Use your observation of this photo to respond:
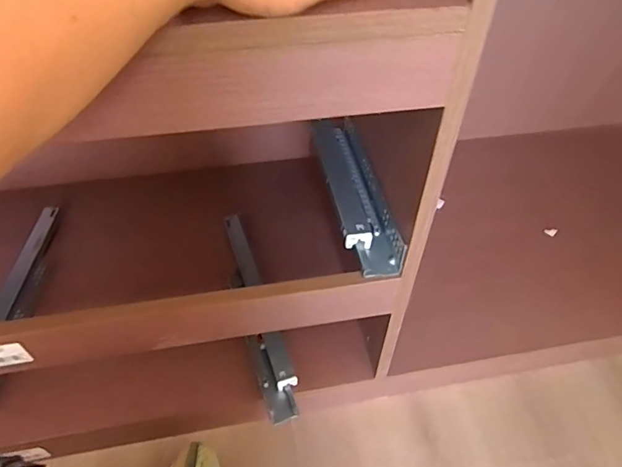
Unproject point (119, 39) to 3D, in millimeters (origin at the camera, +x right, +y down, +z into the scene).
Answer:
(-97, -99, 242)

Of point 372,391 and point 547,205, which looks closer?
point 372,391

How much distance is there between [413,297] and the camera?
2.841 ft

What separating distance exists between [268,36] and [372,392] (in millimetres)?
634

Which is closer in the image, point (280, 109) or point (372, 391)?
point (280, 109)

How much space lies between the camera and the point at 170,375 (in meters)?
0.731

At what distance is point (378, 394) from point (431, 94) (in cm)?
56.6

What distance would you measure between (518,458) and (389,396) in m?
0.216

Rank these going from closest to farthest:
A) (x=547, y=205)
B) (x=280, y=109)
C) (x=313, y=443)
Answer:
(x=280, y=109), (x=313, y=443), (x=547, y=205)

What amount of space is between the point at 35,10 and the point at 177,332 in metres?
0.402

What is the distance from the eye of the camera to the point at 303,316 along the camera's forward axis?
559mm

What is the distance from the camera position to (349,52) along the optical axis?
32.8 cm

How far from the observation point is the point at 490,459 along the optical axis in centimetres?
74.5

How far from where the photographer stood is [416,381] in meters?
0.791

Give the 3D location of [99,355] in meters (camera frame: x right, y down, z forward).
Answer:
(-0.243, 0.139, 0.544)

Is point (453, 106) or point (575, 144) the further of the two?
point (575, 144)

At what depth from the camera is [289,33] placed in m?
0.308

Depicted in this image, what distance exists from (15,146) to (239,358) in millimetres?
579

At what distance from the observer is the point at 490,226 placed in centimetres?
97.4

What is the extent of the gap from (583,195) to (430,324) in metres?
0.445

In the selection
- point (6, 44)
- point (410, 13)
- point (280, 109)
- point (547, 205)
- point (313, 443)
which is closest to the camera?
point (6, 44)

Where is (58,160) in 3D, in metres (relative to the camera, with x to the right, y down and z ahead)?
(-0.540, -0.157, 1.014)

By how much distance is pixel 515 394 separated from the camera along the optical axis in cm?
81.0
